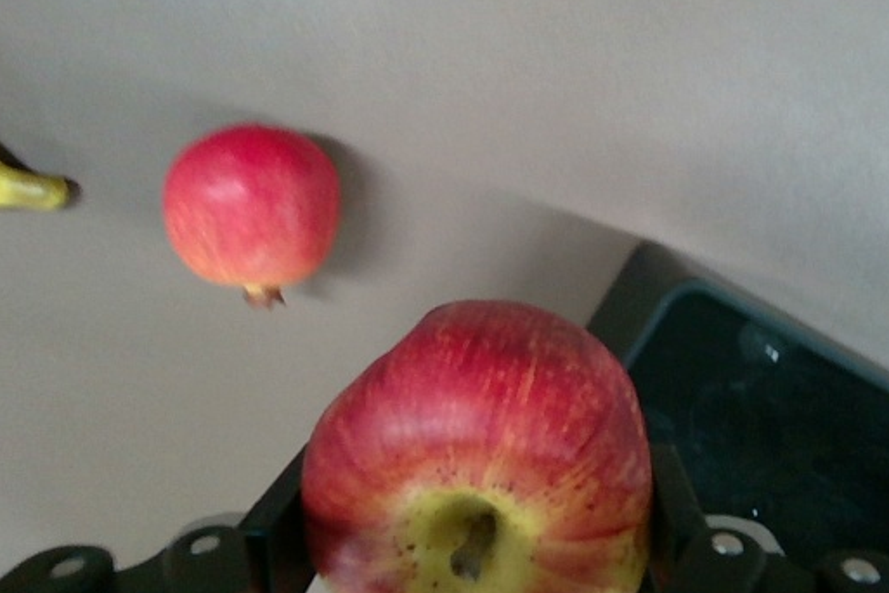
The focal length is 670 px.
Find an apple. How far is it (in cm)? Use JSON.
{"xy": [477, 474], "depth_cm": 11.4}
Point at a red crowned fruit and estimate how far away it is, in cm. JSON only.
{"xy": [253, 191], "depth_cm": 28.3}
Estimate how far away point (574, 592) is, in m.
0.12
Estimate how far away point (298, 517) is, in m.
0.14
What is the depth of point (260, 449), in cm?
39.3
